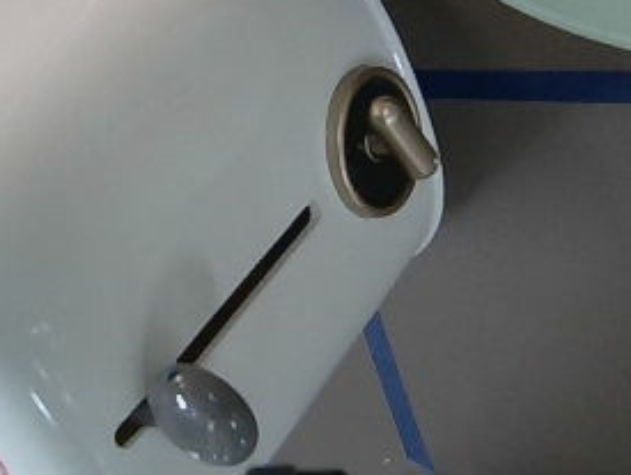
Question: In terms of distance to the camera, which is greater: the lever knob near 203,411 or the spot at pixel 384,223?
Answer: In this photo, of the lever knob near 203,411 and the spot at pixel 384,223, the more distant one is the spot at pixel 384,223.

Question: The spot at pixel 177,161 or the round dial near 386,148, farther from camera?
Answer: Given the spot at pixel 177,161 and the round dial near 386,148, the farther one from the lens is the round dial near 386,148.

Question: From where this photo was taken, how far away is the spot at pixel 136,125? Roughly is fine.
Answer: The distance from the camera to the spot at pixel 136,125 is 249 mm.

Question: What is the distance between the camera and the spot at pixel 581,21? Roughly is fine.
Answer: By my estimate, the spot at pixel 581,21 is 264 mm from the camera.

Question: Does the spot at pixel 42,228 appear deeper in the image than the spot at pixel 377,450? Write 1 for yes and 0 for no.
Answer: 0

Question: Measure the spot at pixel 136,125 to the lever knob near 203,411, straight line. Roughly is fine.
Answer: The distance of the spot at pixel 136,125 from the lever knob near 203,411 is about 70 mm.

